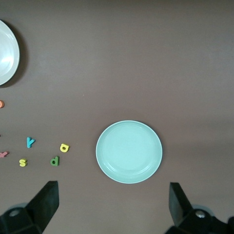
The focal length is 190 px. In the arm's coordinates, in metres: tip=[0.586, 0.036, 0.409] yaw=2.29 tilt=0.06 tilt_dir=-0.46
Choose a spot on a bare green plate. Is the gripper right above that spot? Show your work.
Bare green plate: at (129, 151)
Spot straight below the gripper: (130, 118)
Error right in the picture ≈ -0.007 m
Error up in the picture ≈ -0.104 m
Picture right, in the arm's axes = (cos(yaw), sin(yaw)) = (cos(2.29), sin(2.29)) = (-0.659, 0.752)
Picture up, in the arm's axes = (-sin(yaw), cos(yaw)) = (-0.752, -0.659)
Move = error right × picture right + error up × picture up = -0.007 × (-0.659, 0.752) + (-0.104) × (-0.752, -0.659) = (0.083, 0.063) m
Target = tip + move = (0.586, 0.036) + (0.083, 0.063) = (0.669, 0.099) m
Length of the move = √(0.083² + 0.063²) = 0.104 m
Lined up (within 0.02 m)? 0.104 ≥ 0.02, so no
